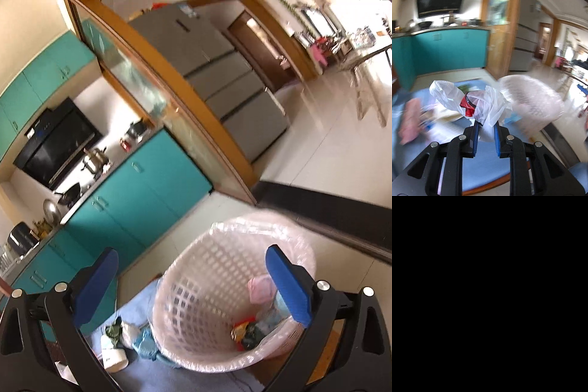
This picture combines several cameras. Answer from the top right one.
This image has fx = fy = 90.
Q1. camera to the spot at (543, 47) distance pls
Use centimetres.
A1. About 350.1 centimeters.

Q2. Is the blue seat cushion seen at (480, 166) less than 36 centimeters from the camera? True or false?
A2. True.

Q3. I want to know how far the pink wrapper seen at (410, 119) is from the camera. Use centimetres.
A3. About 16.4 centimeters.

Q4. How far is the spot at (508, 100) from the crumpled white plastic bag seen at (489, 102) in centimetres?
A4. About 17.7 centimeters.

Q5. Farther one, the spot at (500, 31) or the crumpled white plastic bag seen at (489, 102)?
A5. The spot at (500, 31).

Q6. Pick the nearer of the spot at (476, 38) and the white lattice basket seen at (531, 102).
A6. The white lattice basket seen at (531, 102).

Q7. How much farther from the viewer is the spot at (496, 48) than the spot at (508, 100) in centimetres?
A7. About 98.1 centimeters.

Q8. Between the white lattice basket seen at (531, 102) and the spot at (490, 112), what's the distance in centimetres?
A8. About 44.6 centimeters.

